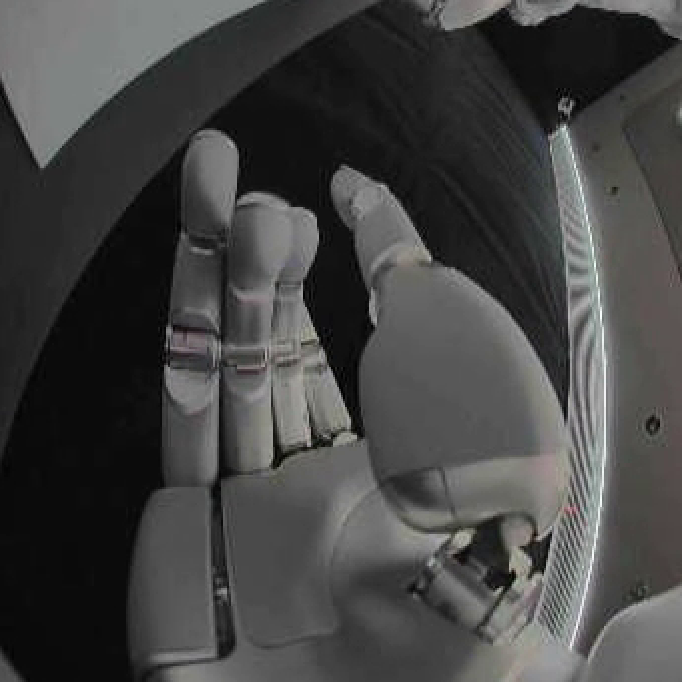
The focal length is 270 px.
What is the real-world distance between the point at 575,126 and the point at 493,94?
1124 mm

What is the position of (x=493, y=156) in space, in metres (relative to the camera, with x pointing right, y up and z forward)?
(0.779, 0.732, 1.097)

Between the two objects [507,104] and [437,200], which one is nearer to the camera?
[437,200]

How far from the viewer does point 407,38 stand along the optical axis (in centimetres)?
92.5

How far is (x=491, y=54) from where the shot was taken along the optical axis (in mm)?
1405

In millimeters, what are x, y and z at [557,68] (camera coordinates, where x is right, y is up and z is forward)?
(1843, 1778, 1316)

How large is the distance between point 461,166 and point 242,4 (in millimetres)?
1051

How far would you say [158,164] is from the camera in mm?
235

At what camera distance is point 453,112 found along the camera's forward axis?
0.989m

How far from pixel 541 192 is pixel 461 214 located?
41.52 inches

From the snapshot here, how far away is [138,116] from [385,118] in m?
0.854

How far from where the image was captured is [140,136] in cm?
18.1

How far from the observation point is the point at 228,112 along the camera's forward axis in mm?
562

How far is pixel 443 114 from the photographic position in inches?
37.48

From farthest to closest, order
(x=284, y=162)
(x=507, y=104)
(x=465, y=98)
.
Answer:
(x=507, y=104) → (x=465, y=98) → (x=284, y=162)

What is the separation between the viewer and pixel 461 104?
1.039m

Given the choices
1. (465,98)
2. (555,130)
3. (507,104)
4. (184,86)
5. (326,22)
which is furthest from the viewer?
(555,130)

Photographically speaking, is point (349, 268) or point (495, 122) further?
point (495, 122)

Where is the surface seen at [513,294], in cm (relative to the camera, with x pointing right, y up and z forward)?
(74.1, 14.1, 101.2)

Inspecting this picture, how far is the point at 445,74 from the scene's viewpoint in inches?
40.09

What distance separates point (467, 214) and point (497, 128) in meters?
0.749

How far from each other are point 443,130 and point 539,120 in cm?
177.2

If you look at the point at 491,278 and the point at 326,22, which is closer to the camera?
the point at 326,22
